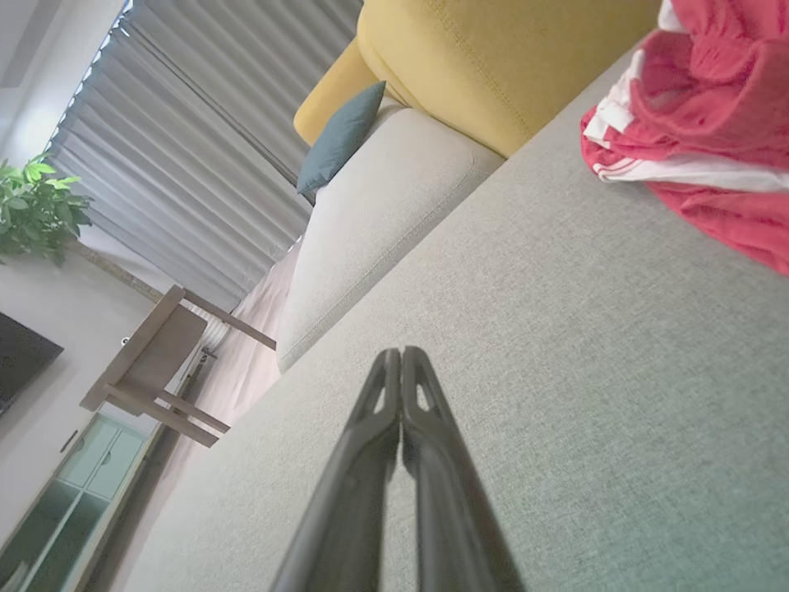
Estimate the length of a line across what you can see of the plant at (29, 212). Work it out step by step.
Real size: about 71.0 cm
Edges: (28, 255), (31, 159)
Apparent size = sqrt((31 - 28)^2 + (255 - 159)^2) = 96 px
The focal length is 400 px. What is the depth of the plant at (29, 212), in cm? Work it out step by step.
Depth = focal length * real size / apparent size = 400 * 71.0 / 96 = 295.8 cm
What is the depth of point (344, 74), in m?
2.531
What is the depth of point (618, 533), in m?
0.153
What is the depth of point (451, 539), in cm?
5.7
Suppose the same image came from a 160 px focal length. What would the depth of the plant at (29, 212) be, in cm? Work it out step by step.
Depth = focal length * real size / apparent size = 160 * 71.0 / 96 = 118.3 cm
